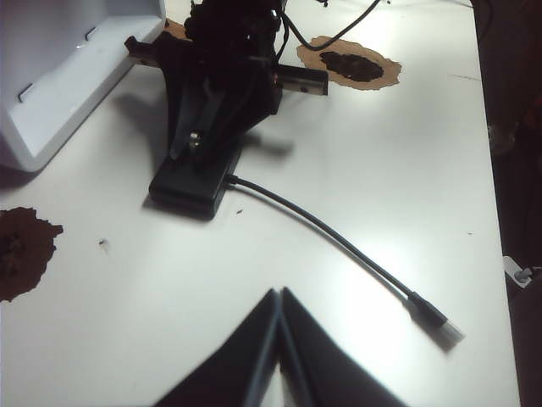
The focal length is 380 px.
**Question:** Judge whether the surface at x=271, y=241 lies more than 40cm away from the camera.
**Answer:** no

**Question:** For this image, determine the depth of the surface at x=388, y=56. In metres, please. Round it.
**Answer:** 0.41m

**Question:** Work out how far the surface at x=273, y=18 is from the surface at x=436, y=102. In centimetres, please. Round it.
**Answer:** 18cm

